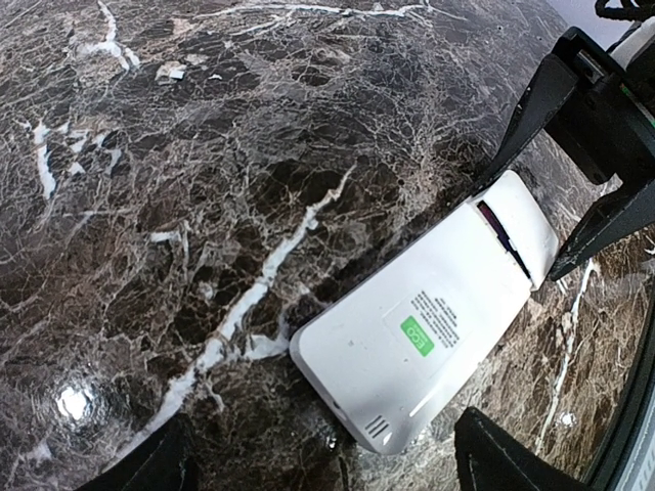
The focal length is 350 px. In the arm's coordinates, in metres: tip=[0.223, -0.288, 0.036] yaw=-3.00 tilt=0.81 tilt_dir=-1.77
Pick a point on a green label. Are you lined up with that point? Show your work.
Green label: at (410, 326)
Going straight down, the gripper lands at: (302, 420)
Gap right in the picture: about 0.035 m
Gap up in the picture: about 0.033 m
Picture right, in the arm's axes = (cos(yaw), sin(yaw)) = (cos(-3.00), sin(-3.00)) = (-0.990, -0.141)
Picture up, in the arm's axes = (-sin(yaw), cos(yaw)) = (0.141, -0.990)
Move = gap right * picture right + gap up * picture up = 0.035 * (-0.990, -0.141) + 0.033 * (0.141, -0.990) = (-0.030, -0.038) m
New position = tip + move = (0.223, -0.288) + (-0.030, -0.038) = (0.193, -0.326) m
Distance to move = sqrt((-0.030)^2 + (-0.038)^2) = 0.048 m
Lined up (within 0.02 m)? 0.048 >= 0.02, so no
